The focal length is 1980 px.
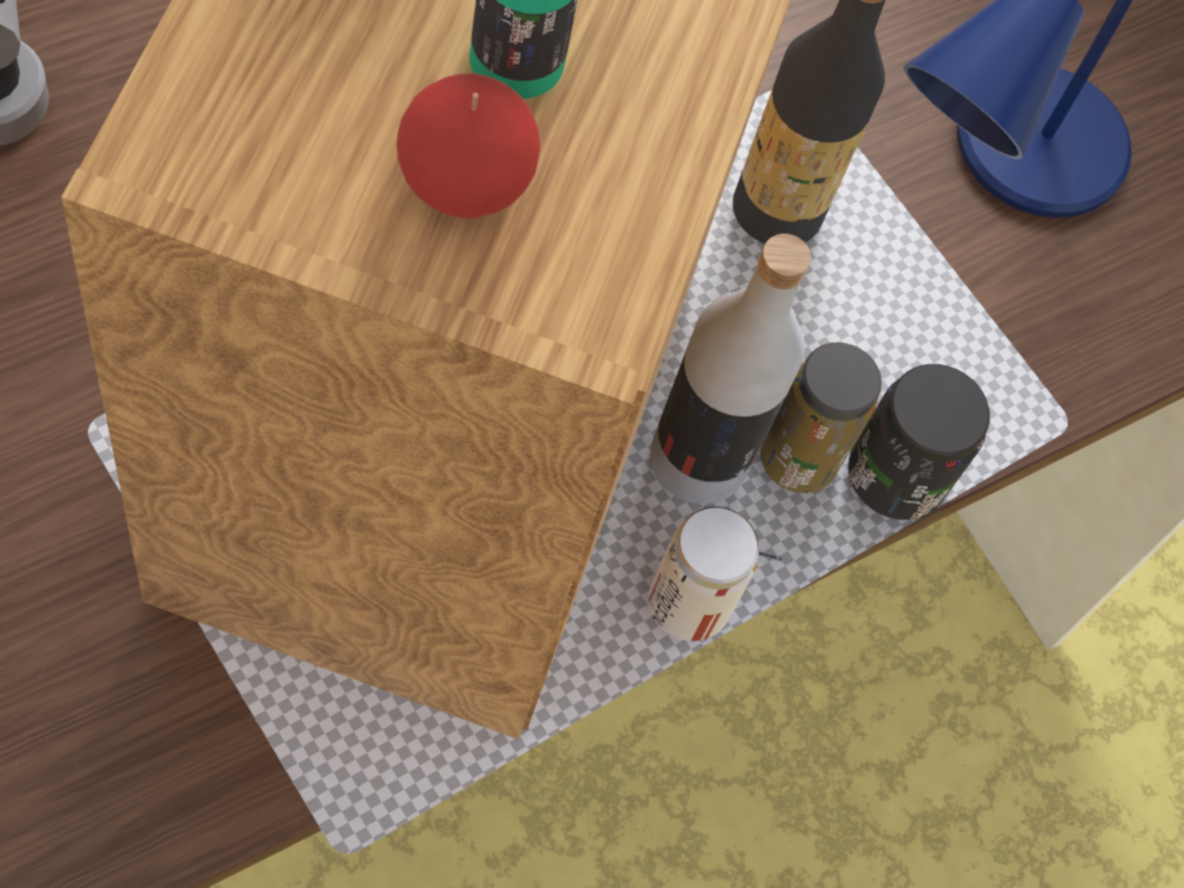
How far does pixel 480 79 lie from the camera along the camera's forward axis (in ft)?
2.972

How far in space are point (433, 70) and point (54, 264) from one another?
0.617 metres

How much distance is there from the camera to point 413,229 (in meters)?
0.933

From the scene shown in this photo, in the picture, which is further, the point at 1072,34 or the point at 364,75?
the point at 1072,34

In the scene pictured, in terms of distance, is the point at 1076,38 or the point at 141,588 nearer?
the point at 141,588

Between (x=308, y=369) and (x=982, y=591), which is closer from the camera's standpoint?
(x=308, y=369)

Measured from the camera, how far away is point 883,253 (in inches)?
62.86

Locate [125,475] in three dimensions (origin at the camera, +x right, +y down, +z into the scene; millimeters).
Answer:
(-280, 19, 1191)

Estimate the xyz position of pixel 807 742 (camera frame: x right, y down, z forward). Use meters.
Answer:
(0.262, 0.362, 2.407)

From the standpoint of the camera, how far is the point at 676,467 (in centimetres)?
144.4

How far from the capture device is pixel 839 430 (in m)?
1.390

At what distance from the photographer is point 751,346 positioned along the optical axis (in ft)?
4.228

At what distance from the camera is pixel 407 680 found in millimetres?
1351

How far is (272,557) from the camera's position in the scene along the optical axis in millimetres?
1232

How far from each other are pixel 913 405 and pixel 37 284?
65.4 cm

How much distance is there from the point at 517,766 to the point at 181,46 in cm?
150.5

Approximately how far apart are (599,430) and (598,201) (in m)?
0.111

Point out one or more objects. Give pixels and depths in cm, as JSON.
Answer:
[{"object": "jar", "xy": [821, 417], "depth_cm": 138.6}]
